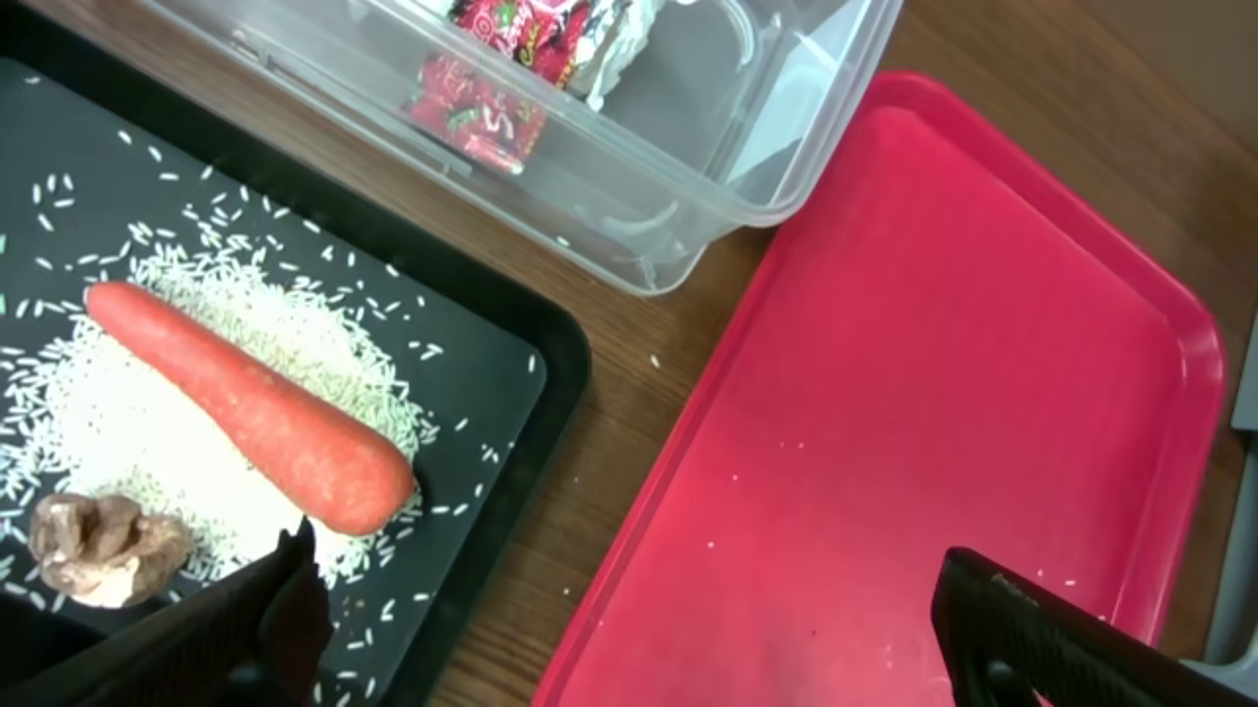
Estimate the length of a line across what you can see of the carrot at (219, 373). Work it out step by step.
Real size ≈ 13.0 cm
Endpoints: (107, 283), (395, 514)
Size in the image = sqrt((395 - 107)^2 + (514 - 283)^2) = 369 px
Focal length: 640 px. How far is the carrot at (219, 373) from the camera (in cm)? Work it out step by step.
Depth = focal length * real size / size in the image = 640 * 13.0 / 369 = 22.5 cm
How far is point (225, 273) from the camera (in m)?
0.249
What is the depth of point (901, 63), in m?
0.370
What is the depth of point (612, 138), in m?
0.194
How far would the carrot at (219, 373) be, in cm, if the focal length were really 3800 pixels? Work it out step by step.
Depth = focal length * real size / size in the image = 3800 * 13.0 / 369 = 133.9 cm
